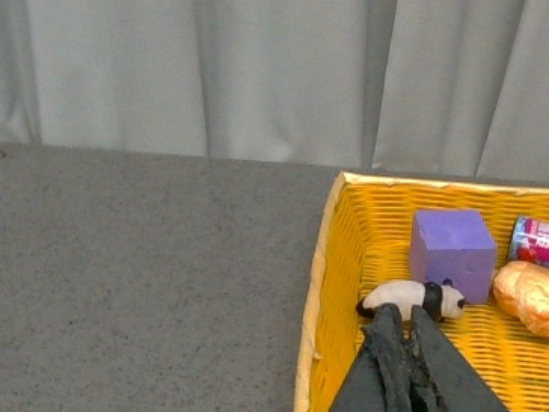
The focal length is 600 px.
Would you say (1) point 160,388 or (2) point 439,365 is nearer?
(2) point 439,365

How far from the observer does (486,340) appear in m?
0.47

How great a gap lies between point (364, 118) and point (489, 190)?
0.18 metres

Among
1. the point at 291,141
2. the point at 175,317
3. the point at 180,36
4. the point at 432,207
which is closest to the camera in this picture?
the point at 175,317

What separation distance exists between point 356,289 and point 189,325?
0.14 m

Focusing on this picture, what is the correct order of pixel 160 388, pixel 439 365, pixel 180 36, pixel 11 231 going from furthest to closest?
pixel 180 36 → pixel 11 231 → pixel 160 388 → pixel 439 365

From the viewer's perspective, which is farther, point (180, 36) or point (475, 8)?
point (180, 36)

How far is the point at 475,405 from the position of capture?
72 millimetres

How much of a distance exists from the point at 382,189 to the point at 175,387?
0.26m

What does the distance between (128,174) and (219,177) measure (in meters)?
0.10

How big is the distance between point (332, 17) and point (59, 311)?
15.09 inches

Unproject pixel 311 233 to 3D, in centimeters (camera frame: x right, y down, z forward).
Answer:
(3.8, 2.7, 60.3)

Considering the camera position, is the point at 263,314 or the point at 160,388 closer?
the point at 160,388

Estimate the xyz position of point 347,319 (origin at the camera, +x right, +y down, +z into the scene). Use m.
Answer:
(0.058, 0.089, 0.470)

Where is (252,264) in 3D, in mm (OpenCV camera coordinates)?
(-19, 55, 562)

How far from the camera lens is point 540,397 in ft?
1.37

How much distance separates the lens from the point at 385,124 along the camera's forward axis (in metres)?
0.67

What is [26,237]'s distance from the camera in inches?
23.72

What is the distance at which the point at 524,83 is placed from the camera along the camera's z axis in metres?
0.62

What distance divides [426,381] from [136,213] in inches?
22.84

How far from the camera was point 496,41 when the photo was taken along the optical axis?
24.47 inches

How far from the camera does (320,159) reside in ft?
2.36

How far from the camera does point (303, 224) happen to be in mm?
616
